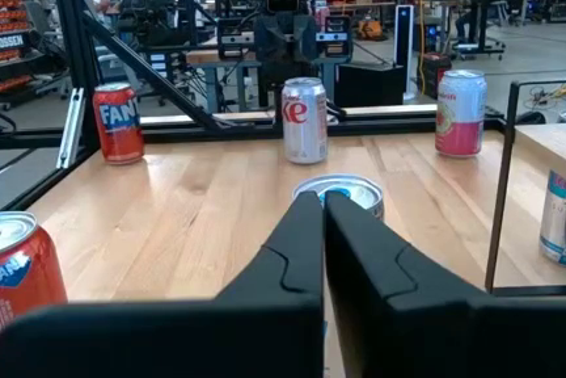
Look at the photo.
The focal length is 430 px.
Can you estimate how wide the red Fanta can at [115, 103] actually is (centimetres)? Digits only.
Answer: 6
In the real world, how long is the white-and-red can at [463, 88] (centimetres)? Digits only.
Answer: 12
What length does the red Fanta can at [115, 103] have (centimetres)? Digits only.
Answer: 13
